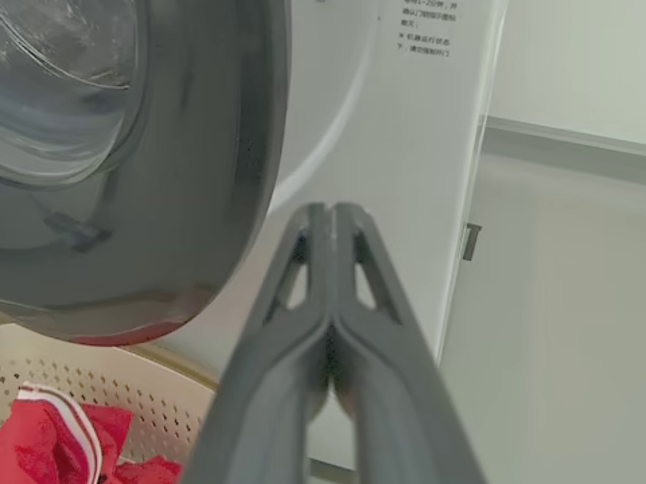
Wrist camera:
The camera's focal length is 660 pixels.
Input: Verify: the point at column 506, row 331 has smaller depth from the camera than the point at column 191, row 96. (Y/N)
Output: N
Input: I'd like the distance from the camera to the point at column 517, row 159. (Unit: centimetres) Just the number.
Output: 102.8
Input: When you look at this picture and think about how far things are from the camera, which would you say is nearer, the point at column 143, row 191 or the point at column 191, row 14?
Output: point at column 191, row 14
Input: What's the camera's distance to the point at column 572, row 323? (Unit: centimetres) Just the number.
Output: 77.2
